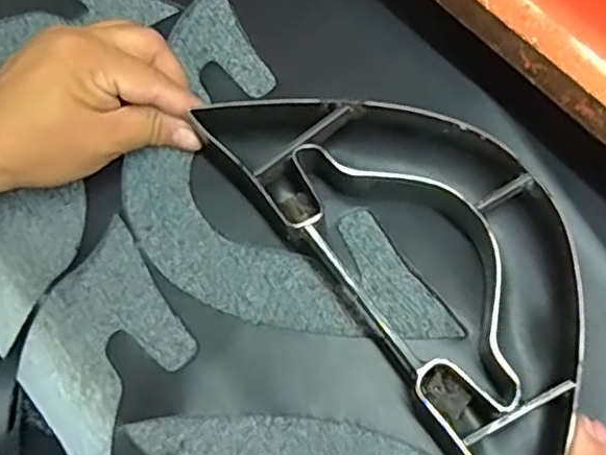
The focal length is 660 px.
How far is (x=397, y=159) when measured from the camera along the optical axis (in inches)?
14.17

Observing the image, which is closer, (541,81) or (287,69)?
(541,81)

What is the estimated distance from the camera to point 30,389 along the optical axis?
33.7cm

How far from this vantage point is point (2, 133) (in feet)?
1.059

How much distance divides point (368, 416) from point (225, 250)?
115mm

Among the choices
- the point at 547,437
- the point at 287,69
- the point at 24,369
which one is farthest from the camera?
the point at 287,69

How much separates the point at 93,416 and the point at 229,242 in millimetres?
109

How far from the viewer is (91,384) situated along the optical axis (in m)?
0.336

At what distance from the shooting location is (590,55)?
0.991 ft

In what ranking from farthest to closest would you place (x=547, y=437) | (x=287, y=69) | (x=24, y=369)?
(x=287, y=69) → (x=24, y=369) → (x=547, y=437)

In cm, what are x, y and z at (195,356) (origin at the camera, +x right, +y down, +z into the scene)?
(-5.4, 6.5, 33.8)

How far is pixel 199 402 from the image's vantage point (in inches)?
12.96

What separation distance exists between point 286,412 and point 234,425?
26 mm

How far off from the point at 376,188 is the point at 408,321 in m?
0.076

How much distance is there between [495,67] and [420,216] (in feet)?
0.438

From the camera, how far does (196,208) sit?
14.47 inches

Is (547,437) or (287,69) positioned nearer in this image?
(547,437)

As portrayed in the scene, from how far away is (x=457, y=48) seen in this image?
41.6 centimetres

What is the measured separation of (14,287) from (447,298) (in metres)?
0.227

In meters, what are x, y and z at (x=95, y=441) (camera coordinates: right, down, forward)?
(-0.099, 0.103, 0.326)

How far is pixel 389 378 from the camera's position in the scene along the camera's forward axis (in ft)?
1.072

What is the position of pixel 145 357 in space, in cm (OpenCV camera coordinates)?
(-7.9, 6.6, 34.0)

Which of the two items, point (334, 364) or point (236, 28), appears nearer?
point (334, 364)
